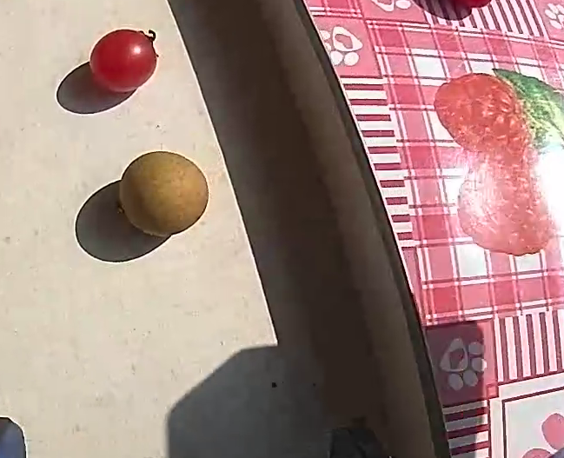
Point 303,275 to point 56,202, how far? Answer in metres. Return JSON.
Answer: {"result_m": 0.086}
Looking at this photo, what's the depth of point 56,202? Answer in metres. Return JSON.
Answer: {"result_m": 0.166}
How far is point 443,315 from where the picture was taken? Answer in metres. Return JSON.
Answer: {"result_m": 0.185}
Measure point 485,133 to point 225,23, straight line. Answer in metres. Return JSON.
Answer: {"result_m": 0.110}
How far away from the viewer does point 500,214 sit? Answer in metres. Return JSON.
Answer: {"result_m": 0.199}
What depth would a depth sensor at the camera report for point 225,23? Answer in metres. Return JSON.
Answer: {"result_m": 0.194}
